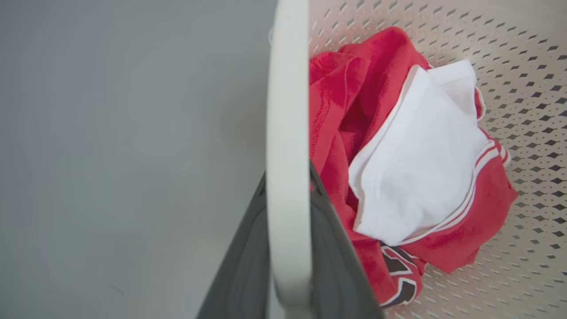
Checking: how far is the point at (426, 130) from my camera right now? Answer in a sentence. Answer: In camera coordinates, the point at (426, 130) has a depth of 0.149 metres.
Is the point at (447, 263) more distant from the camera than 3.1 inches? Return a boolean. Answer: true
